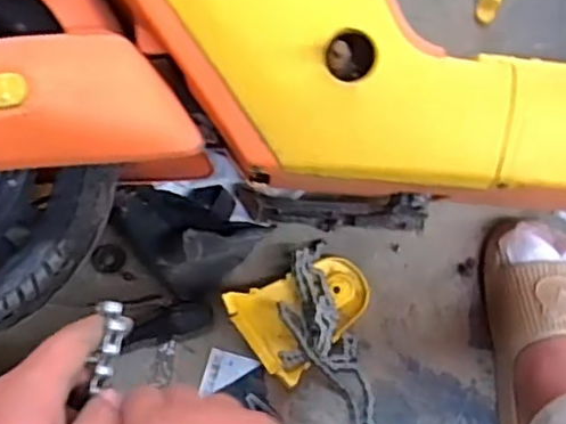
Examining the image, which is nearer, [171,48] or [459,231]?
[171,48]

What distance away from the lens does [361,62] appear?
57.0cm

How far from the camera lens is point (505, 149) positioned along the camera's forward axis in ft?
1.885

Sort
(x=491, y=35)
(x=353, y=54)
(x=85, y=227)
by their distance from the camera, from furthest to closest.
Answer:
(x=491, y=35), (x=85, y=227), (x=353, y=54)

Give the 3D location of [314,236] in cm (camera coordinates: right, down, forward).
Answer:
(3.6, 2.9, 79.5)

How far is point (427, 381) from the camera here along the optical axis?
2.508 ft

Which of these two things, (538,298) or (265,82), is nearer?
(265,82)

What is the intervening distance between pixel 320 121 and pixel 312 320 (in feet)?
0.862

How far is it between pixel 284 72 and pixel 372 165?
106 mm

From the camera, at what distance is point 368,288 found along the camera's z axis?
0.787 meters

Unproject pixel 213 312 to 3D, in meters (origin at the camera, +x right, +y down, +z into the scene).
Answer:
(-0.079, 0.115, 0.785)

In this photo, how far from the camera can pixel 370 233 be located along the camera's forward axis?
80.1 cm

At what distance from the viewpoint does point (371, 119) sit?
22.94 inches

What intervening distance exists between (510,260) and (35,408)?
1.880 ft

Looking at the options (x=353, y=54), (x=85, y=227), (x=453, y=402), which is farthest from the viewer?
(x=453, y=402)

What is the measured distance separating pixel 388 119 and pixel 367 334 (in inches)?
11.13

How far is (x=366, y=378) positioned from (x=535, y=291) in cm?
20.0

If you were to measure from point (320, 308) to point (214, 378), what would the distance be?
140 millimetres

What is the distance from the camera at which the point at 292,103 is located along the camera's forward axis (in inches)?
22.79

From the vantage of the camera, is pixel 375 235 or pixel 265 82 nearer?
pixel 265 82

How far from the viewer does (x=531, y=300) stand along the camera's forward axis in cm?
72.9

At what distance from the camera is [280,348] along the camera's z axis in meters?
0.750

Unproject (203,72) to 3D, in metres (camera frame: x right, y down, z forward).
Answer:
(-0.065, -0.112, 0.583)
